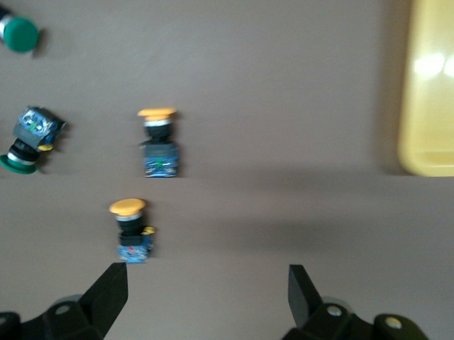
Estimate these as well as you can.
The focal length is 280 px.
### To line up the gripper with the yellow button at <130, 207>, which way, left or right, should the yellow button at <130, 207> be moved in the camera's view? Return JSON.
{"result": "right"}

### Would the yellow tray at <426, 134> be cut away before the middle if you cropped the photo bit by bit from its right side? Return JSON.
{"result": "yes"}

